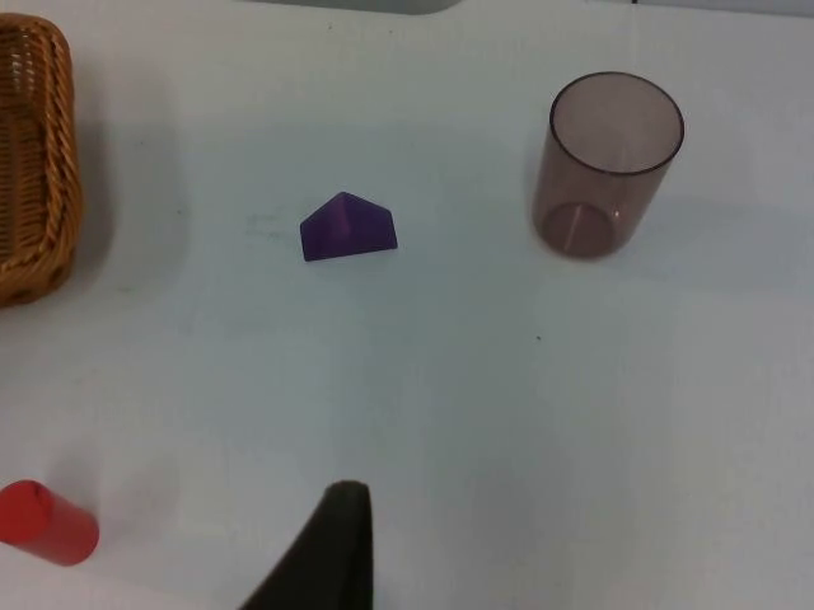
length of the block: 5.9 centimetres
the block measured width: 3.9 centimetres
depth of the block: 46.0 centimetres
